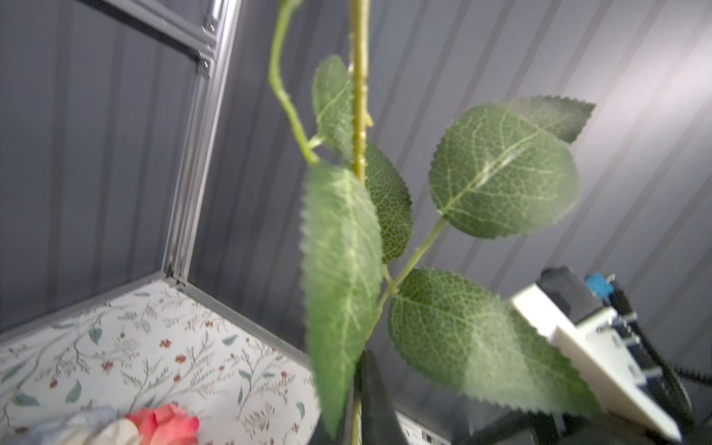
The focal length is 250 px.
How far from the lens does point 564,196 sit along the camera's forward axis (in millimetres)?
76

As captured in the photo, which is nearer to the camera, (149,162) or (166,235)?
(149,162)

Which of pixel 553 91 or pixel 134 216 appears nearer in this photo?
pixel 553 91

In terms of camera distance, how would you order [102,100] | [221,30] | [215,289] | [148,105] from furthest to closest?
1. [215,289]
2. [221,30]
3. [148,105]
4. [102,100]

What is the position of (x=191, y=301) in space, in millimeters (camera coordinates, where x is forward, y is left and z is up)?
(513, 338, -152)

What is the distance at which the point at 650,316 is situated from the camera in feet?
1.278

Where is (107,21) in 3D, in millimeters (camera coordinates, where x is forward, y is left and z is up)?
(330, 329, 249)

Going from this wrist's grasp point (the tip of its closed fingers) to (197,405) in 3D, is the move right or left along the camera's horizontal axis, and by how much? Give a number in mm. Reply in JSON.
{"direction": "left", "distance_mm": 230}

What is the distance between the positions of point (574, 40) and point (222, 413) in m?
0.705

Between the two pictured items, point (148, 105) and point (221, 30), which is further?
point (221, 30)

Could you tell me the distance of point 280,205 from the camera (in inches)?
20.05

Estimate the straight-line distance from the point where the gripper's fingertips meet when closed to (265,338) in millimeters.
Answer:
510

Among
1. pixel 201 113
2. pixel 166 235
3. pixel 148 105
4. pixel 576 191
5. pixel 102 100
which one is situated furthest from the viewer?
pixel 166 235

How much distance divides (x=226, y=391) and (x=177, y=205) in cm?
36.9

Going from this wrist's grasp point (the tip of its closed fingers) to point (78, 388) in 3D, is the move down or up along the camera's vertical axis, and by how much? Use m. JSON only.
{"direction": "down", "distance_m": 0.152}

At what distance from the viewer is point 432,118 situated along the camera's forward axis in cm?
40.8

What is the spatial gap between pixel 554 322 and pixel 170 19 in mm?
580

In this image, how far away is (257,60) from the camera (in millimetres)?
465

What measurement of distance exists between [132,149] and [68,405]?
0.348m

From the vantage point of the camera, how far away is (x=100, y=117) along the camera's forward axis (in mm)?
364

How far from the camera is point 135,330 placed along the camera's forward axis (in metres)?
0.418

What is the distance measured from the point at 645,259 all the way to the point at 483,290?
0.496 meters

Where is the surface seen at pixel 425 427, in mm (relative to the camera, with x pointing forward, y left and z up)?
(502, -140, -386)

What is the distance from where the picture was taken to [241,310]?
589mm

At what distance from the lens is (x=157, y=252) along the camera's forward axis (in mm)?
551

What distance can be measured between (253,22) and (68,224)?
1.425 feet

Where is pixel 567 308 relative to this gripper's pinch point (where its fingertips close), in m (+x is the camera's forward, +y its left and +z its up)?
(0.066, -0.136, 0.000)
